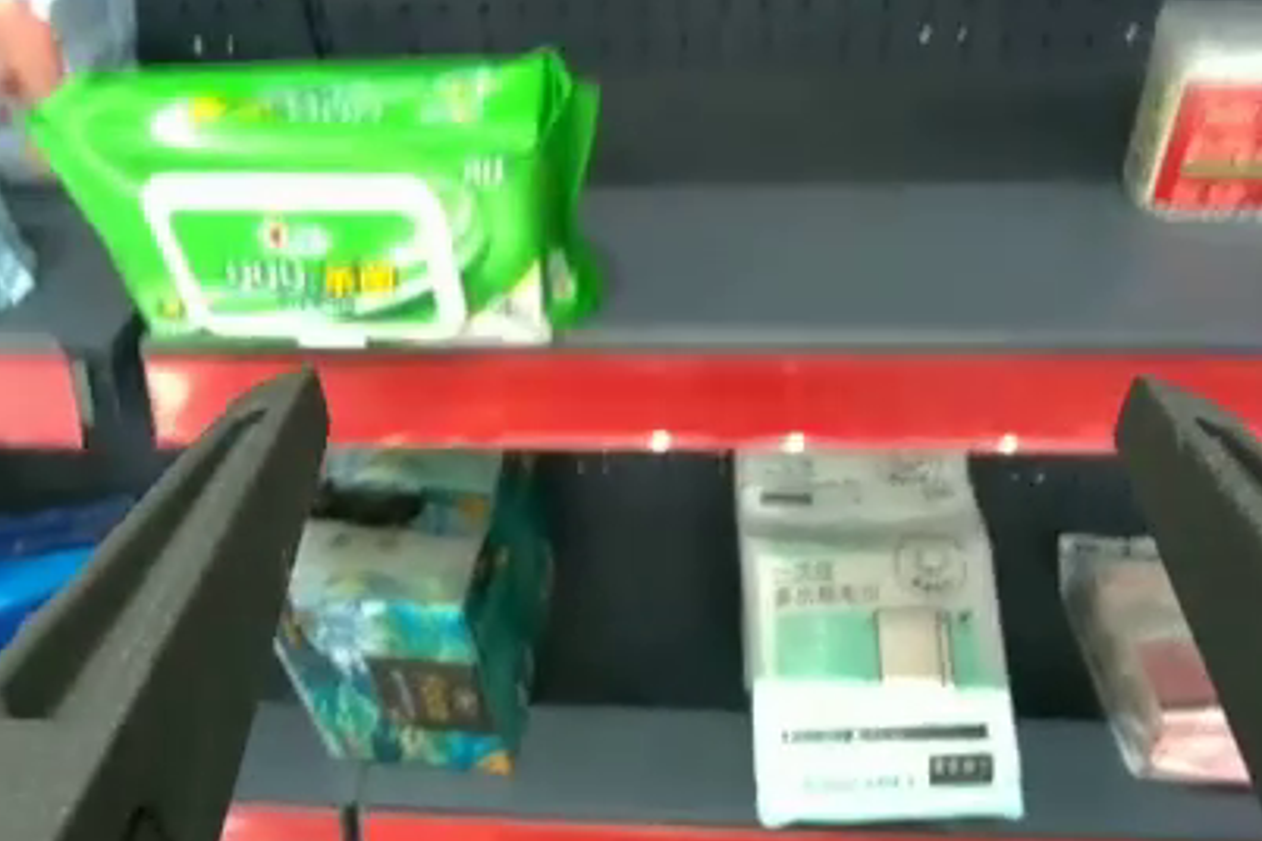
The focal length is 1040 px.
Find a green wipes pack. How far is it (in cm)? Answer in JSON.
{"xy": [324, 202], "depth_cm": 37.9}
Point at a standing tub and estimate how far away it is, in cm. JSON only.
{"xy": [1257, 108], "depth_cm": 45.0}
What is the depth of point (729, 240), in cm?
49.3
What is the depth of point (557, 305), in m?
0.432
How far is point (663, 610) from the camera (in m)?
0.852
